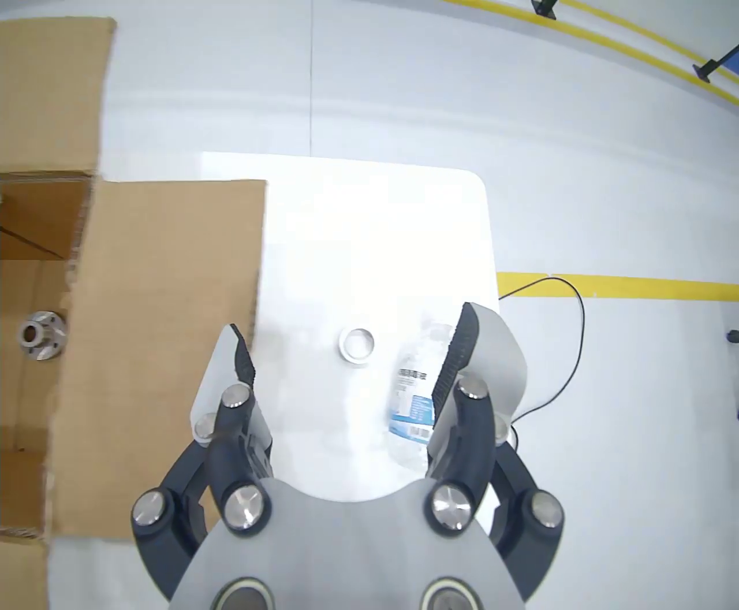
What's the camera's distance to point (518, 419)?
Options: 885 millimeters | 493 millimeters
885 millimeters

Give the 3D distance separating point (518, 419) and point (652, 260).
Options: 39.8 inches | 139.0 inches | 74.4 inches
39.8 inches

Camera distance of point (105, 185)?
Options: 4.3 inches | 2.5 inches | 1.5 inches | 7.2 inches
7.2 inches

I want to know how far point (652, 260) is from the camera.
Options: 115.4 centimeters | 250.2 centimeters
115.4 centimeters

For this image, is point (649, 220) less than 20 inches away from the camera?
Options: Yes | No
No

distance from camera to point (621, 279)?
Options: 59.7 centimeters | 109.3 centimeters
109.3 centimeters

